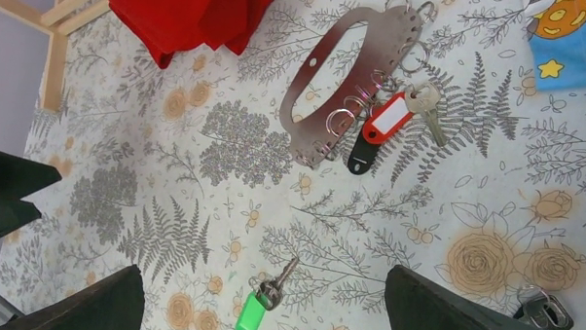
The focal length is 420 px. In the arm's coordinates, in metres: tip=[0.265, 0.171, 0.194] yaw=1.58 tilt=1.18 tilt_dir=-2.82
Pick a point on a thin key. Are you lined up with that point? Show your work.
Thin key: at (423, 96)
Where the gripper would land if lowered vertically: (426, 289)
Gap right in the image ≈ 0.009 m
Gap up in the image ≈ 0.144 m
Image right, in the arm's axes = (cos(yaw), sin(yaw)) = (cos(1.58), sin(1.58)) = (-0.009, 1.000)
Image up, in the arm's axes = (-sin(yaw), cos(yaw)) = (-1.000, -0.009)
Move = gap right * image right + gap up * image up = 0.009 * (-0.009, 1.000) + 0.144 * (-1.000, -0.009) = (-0.144, 0.008) m
New position = tip + move = (0.265, 0.171) + (-0.144, 0.008) = (0.121, 0.179) m
Length of the move = sqrt((-0.144)^2 + 0.008^2) = 0.144 m
Lined up (within 0.02 m)? 0.144 >= 0.02, so no
